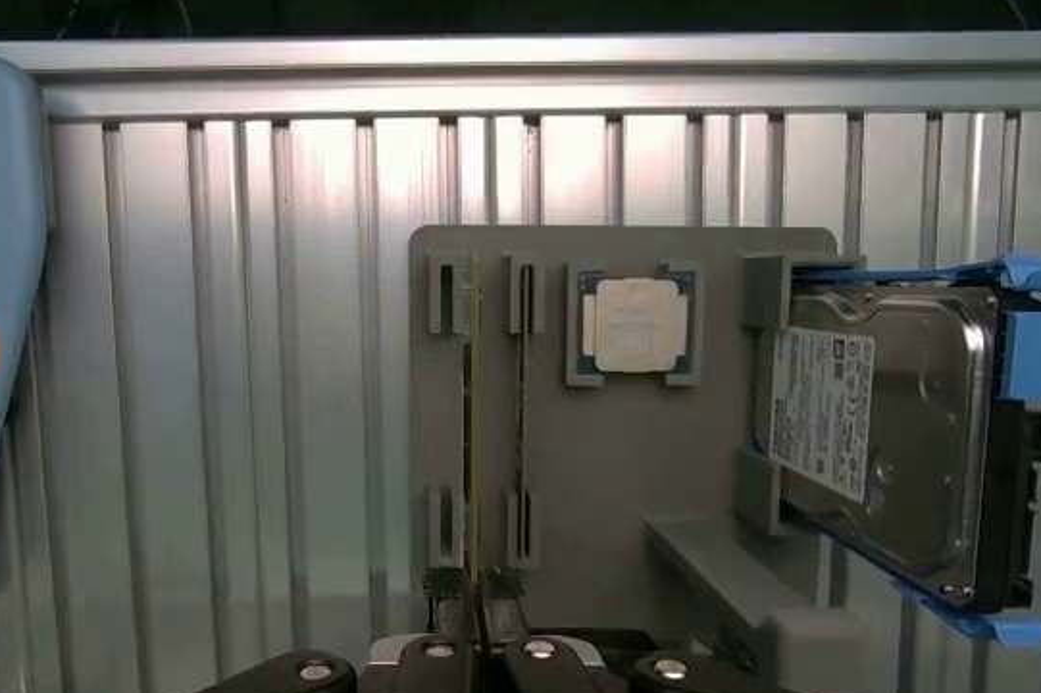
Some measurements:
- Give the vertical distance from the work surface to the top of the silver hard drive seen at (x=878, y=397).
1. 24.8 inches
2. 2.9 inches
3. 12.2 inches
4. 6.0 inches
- 4. 6.0 inches
